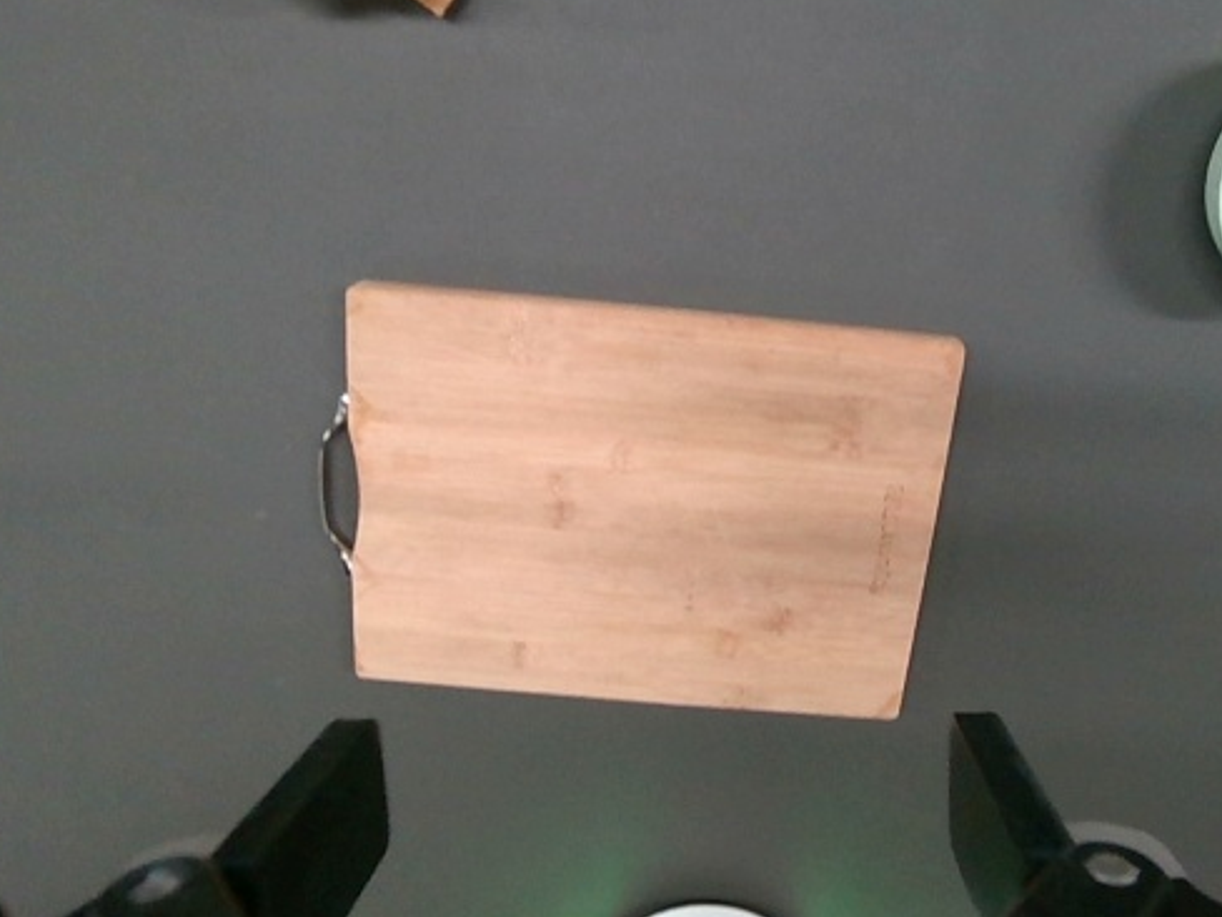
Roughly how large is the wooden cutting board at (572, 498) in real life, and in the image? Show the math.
Physical size ≈ 32.7 cm
Edges: (359, 479), (933, 531)
Size in pixels = √((933 − 359)² + (531 − 479)²) = 576 px
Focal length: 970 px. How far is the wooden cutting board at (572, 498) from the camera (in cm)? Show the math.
Depth = focal length × physical size / size in pixels = 970 × 32.7 / 576 = 55.1 cm
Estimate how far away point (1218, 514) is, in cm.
56.8
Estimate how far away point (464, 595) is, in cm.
56.7
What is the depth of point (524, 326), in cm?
52.2
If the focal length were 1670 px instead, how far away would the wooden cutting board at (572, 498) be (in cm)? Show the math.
Depth = focal length × physical size / size in pixels = 1670 × 32.7 / 576 = 94.8 cm
